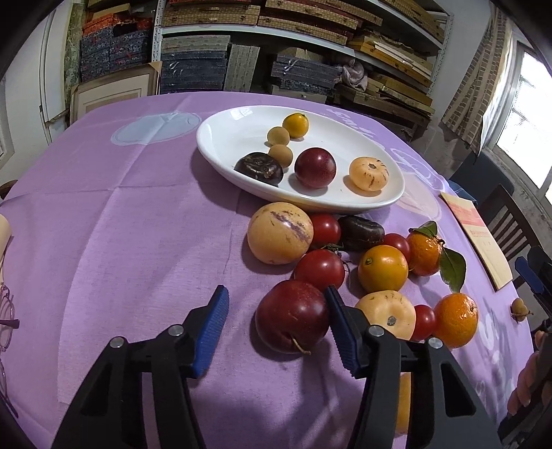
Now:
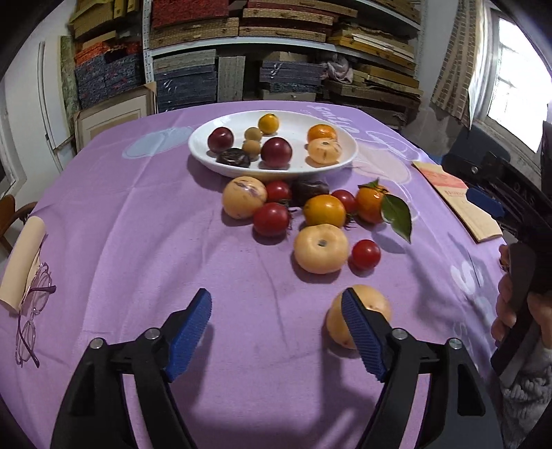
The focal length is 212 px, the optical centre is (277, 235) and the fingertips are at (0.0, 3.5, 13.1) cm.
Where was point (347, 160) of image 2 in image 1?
[398, 193]
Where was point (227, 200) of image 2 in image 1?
[261, 239]
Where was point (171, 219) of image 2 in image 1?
[168, 247]
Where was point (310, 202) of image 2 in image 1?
[371, 256]
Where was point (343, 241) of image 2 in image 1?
[411, 317]
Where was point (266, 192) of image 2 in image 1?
[312, 231]
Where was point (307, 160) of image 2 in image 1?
[346, 181]
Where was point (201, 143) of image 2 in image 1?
[215, 139]
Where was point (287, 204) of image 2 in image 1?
[337, 251]
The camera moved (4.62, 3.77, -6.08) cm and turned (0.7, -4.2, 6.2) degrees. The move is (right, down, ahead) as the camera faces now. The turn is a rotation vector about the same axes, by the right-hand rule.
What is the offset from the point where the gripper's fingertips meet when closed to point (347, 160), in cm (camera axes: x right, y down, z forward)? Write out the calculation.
In image 1: (398, 193)
Lens distortion: too large to triangulate
Estimated depth ~ 24.0 cm
Right of the camera ~ 8.6 cm
Down from the camera ~ -9.3 cm
Offset = (right, down, depth) - fingertips = (8.6, -9.3, 24.0) - (0.0, 3.5, 13.1) = (8.6, -12.8, 10.9) cm
Between the fingers? no
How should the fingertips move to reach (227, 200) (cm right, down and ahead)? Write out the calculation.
In image 1: (261, 239)
Lens distortion: small
Corrected for the turn = (261, 239) rotated by (-0.7, 4.2, -6.2) degrees = (277, 242)
Disparity in x = 277 - 227 = 50 px
Pixels from centre = 277 - 277 = 0 px
Depth = (focal length * move right - pixels from centre * move ahead) / disparity = (212 * 4.62 - 0 * (-6.08)) / 50 = (979.44 - 0) / 50 = 979.44 / 50 = 19.6 cm
Right of the camera ~ -4.8 cm
Down from the camera ~ -3.3 cm
Offset = (right, down, depth) - fingertips = (-4.8, -3.3, 19.6) - (0.0, 3.5, 13.1) = (-4.8, -6.8, 6.5) cm
Between the fingers? no
